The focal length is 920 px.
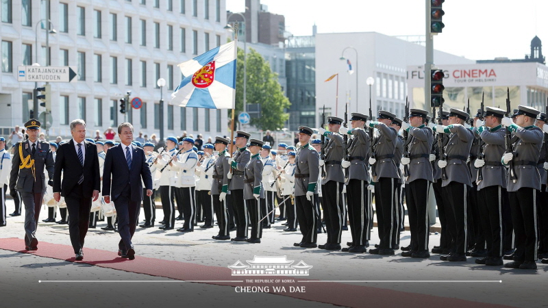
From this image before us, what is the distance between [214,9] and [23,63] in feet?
74.9

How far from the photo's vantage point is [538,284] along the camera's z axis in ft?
34.9

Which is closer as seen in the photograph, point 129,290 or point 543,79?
point 129,290

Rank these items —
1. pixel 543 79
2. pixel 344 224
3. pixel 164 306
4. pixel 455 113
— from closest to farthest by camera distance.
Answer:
pixel 164 306
pixel 455 113
pixel 344 224
pixel 543 79

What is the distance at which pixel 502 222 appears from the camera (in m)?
13.5

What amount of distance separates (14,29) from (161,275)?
1868 inches

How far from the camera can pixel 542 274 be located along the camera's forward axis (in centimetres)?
1169

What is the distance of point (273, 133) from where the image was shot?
59.1m

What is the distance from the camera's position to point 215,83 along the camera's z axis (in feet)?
60.2

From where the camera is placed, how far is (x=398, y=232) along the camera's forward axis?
1504 cm

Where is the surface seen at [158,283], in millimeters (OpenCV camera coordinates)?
(-1357, 1518, 10805)

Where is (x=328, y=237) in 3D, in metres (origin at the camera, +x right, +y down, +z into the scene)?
(0.93, 1.44, 15.73)

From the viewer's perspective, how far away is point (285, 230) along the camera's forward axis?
2036 centimetres

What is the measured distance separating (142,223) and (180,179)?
2.44 metres

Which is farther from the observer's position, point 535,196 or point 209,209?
point 209,209

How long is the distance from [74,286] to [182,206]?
12104 millimetres

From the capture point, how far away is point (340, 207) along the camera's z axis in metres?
16.0

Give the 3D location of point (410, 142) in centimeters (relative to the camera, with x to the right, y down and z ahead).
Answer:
(212, -19, 1423)

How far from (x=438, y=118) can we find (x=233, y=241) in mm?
4597

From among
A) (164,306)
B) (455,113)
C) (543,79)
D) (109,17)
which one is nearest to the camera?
(164,306)

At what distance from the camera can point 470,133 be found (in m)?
13.6

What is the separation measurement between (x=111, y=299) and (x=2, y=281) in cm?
210

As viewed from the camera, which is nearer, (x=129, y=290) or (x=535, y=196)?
(x=129, y=290)
